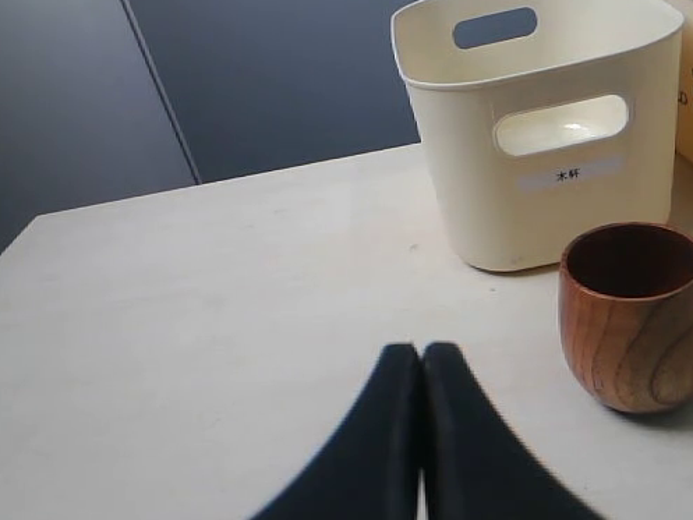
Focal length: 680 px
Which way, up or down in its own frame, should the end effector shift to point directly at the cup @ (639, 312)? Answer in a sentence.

For pointing at the cup @ (639, 312), the required vertical shift in gripper coordinates is down.

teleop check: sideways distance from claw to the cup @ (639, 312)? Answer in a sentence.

The horizontal offset in the image from the tool tip to the cup @ (639, 312) is 10.4 centimeters right.

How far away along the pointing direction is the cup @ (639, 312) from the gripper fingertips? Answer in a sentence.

The along-axis distance from the fingertips to the cup @ (639, 312) works out to 18.1 centimeters.

